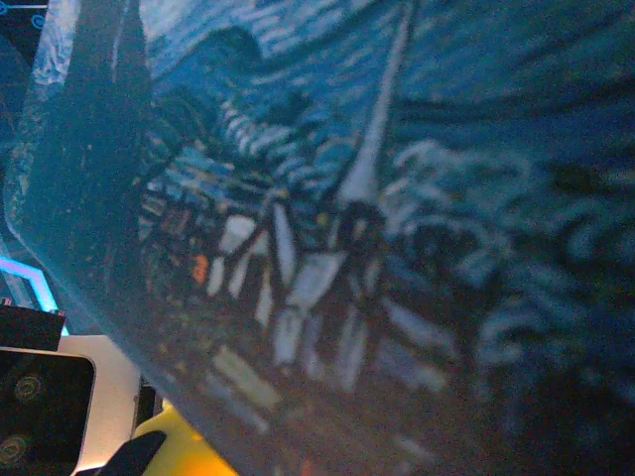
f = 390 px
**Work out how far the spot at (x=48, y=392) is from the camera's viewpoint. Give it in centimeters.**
I'd estimate 13.1 cm.

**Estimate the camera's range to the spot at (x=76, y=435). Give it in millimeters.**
Around 131 mm.

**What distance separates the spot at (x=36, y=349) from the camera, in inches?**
Around 5.2 in.

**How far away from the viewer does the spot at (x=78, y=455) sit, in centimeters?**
13.0 cm, roughly.

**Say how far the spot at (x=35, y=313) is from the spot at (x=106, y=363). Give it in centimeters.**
Just about 3.0 cm.

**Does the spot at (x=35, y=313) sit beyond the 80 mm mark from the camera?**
yep

